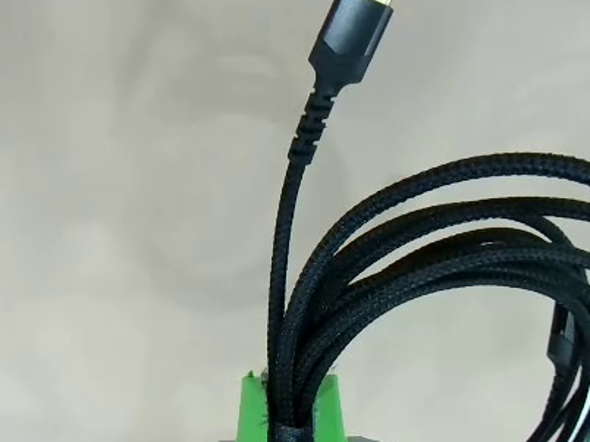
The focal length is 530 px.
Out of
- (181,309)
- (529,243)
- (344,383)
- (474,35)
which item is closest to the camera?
(529,243)

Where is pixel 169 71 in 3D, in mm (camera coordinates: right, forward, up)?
(-63, 258, 76)

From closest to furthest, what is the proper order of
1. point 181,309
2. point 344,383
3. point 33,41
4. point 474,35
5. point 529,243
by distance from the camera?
1. point 529,243
2. point 33,41
3. point 474,35
4. point 181,309
5. point 344,383

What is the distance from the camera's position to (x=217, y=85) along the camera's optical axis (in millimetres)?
262

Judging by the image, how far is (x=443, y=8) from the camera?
263mm

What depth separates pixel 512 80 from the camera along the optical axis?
10.92 inches

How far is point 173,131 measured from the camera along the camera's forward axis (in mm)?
267

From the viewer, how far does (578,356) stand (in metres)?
0.145

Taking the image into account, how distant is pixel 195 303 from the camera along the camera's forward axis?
294 mm

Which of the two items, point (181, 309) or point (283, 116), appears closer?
point (283, 116)

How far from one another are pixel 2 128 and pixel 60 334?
0.408 feet

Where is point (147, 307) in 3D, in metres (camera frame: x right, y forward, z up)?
(-0.084, 0.292, -0.048)

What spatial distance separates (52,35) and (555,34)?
275 millimetres

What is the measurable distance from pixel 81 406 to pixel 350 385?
0.172 meters

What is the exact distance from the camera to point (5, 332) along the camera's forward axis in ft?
0.937

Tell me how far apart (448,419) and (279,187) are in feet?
0.652

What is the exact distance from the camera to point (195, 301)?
0.294 metres

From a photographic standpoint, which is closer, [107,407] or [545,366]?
[107,407]

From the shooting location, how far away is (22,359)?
0.292 meters

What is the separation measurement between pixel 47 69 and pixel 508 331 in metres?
0.315

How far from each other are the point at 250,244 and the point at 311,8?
129 millimetres

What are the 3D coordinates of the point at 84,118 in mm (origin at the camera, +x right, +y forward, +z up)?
(-108, 259, 55)

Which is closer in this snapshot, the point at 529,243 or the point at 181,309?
the point at 529,243
